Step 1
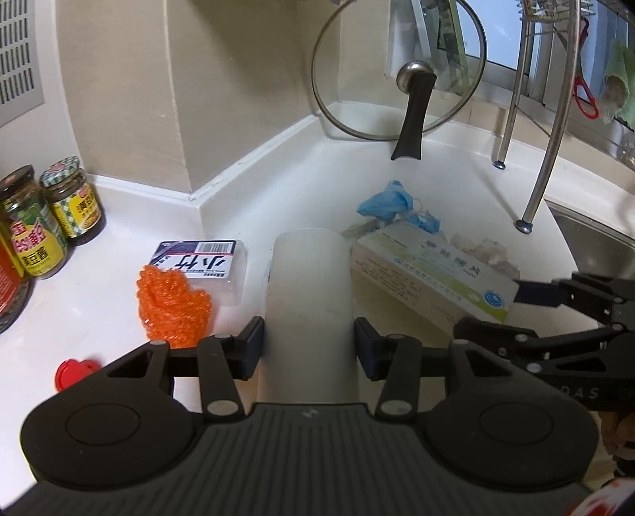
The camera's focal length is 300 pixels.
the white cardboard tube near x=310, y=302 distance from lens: 0.140 m
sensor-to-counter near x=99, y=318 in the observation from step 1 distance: 0.216 m
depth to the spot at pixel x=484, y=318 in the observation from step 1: 0.158 m
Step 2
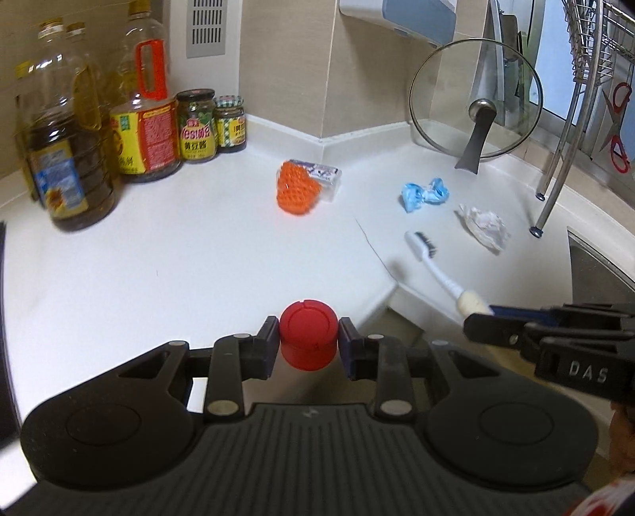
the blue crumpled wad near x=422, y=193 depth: 0.421 m
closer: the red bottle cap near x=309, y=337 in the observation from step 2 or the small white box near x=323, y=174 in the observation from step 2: the red bottle cap
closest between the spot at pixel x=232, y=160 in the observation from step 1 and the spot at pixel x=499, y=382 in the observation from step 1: the spot at pixel x=499, y=382 in the observation from step 1
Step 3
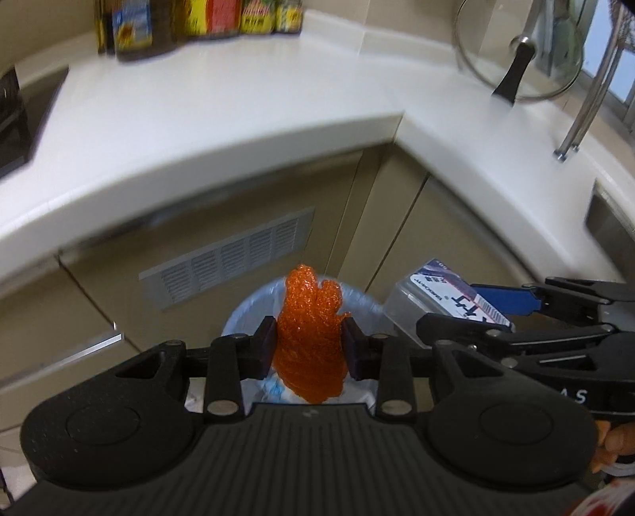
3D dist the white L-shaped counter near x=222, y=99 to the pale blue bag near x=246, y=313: 0.267 m
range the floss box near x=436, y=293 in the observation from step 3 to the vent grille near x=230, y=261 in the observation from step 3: 0.259 m
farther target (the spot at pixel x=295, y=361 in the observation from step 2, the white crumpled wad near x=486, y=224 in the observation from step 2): the white crumpled wad near x=486, y=224 in the observation from step 2
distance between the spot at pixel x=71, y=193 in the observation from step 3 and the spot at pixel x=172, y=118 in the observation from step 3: 0.114 m
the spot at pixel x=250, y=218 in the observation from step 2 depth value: 0.357 m
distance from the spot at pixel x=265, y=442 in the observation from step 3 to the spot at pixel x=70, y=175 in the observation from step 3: 0.235 m
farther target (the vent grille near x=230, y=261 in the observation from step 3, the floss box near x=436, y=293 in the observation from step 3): the vent grille
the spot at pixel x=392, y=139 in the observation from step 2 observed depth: 0.586 m
